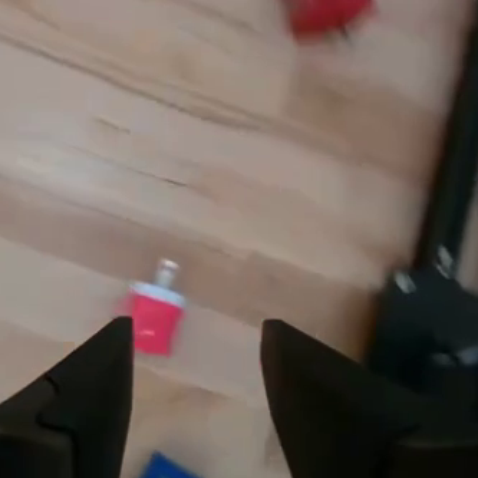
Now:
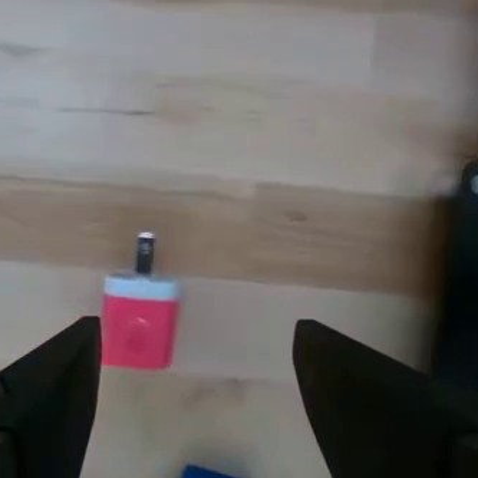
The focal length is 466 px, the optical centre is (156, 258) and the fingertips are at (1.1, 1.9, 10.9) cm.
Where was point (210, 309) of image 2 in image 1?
[200, 332]
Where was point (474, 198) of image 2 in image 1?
[394, 292]
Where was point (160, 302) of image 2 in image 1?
[171, 305]
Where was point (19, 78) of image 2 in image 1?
[103, 142]
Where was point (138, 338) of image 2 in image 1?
[151, 326]
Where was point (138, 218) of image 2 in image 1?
[162, 252]
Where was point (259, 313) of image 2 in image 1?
[233, 344]
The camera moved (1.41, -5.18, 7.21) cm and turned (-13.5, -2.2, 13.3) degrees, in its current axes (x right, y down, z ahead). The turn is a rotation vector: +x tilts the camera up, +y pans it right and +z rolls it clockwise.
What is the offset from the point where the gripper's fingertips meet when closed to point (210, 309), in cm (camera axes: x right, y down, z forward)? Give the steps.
Match in image 1: (200, 332)
Lens distortion: small
Without the rotation = (200, 332) rotated by (13.5, 2.2, -13.3) degrees = (221, 208)
Disparity in y = 208 - 309 = -101 px
Pixels from centre = 208 - 258 = -50 px
Depth = (focal length * move down - pixels from centre * move ahead) / disparity = (466 * (-5.18) - (-50) * 7.21) / (-101) = (-2413.88 - (-360.5)) / (-101) = -2053.38 / (-101) = 20.3 cm
Right of the camera = (x - centre x) * depth / focal length = (210 - 156) * 20.3 / 466 = 2.4 cm
Down from the camera = (y - centre y) * depth / focal length = (309 - 258) * 20.3 / 466 = 2.2 cm
Offset = (right, down, depth) - fingertips = (2.4, 2.2, 20.3) - (1.1, 1.9, 10.9) = (1.3, 0.3, 9.4) cm
Is that point where the fingertips would close? no
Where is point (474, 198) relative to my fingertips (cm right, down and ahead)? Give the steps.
Match in image 1: (394, 292)
Lens distortion: small
Without the rotation = (394, 292) rotated by (13.5, 2.2, -13.3) degrees = (412, 121)
Disparity in y = 121 - 198 = -77 px
Pixels from centre = 121 - 258 = -137 px
Depth = (focal length * move down - pixels from centre * move ahead) / disparity = (466 * (-5.18) - (-137) * 7.21) / (-77) = (-2413.88 - (-987.77)) / (-77) = -1426.11 / (-77) = 18.5 cm
Right of the camera = (x - centre x) * depth / focal length = (474 - 156) * 18.5 / 466 = 12.6 cm
Down from the camera = (y - centre y) * depth / focal length = (198 - 258) * 18.5 / 466 = -2.4 cm
Offset = (right, down, depth) - fingertips = (12.6, -2.4, 18.5) - (1.1, 1.9, 10.9) = (11.5, -4.3, 7.6) cm
Is that point where the fingertips would close? no
